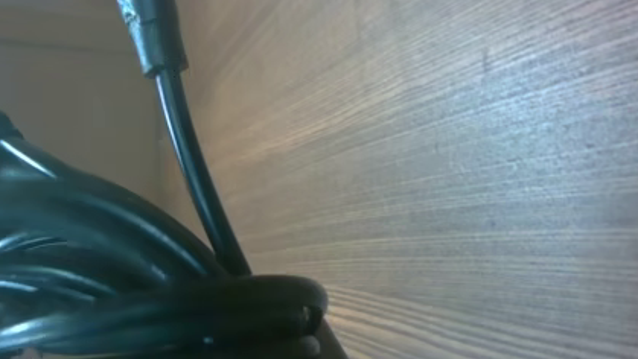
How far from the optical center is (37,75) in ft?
2.627

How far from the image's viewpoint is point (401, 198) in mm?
319

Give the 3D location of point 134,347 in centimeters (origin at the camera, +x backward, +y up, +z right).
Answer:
(-7.8, -2.7, -3.0)

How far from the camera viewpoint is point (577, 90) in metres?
0.219

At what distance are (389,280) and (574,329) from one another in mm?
126

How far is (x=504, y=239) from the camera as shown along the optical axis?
0.254m

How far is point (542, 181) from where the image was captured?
23.5 cm

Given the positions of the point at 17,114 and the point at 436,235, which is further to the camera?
the point at 17,114

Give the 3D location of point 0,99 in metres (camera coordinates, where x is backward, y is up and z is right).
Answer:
(-0.773, 0.132, -0.529)

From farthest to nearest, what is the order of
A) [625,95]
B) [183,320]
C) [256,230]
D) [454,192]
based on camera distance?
[256,230] > [454,192] > [625,95] > [183,320]

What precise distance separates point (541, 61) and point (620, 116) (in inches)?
1.74

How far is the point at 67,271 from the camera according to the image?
90mm

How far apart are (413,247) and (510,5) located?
0.148 metres

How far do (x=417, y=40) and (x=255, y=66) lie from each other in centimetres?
24.3

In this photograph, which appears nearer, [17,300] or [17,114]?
[17,300]

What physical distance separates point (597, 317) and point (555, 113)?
3.48 inches

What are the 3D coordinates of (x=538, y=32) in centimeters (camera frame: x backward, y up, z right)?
(-23.2, 6.8, 10.1)

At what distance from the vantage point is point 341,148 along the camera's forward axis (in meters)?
0.373

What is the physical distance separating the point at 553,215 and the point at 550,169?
21 millimetres

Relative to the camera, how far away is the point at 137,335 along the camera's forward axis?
0.078m

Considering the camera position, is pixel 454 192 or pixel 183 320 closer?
pixel 183 320

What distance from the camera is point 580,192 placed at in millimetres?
220

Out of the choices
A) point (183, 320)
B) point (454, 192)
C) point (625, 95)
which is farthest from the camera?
point (454, 192)
